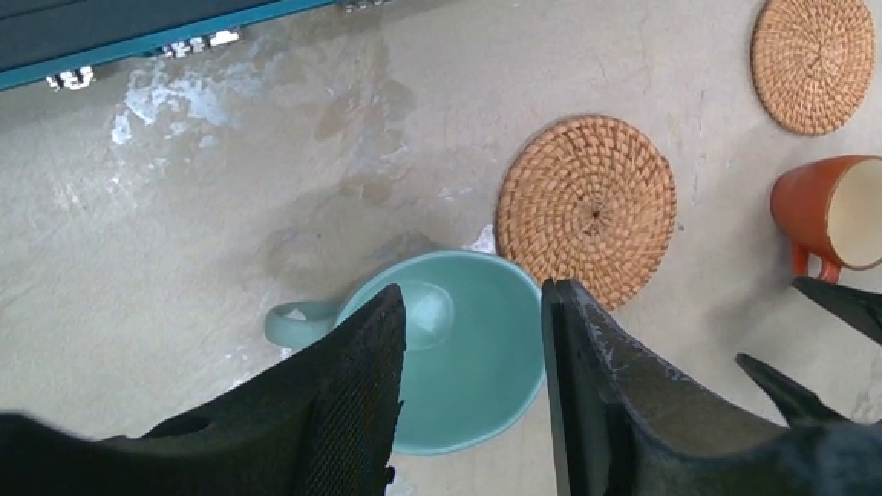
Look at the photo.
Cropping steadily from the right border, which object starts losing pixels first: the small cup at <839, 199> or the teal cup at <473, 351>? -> the small cup
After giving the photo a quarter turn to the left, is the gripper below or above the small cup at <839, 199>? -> below
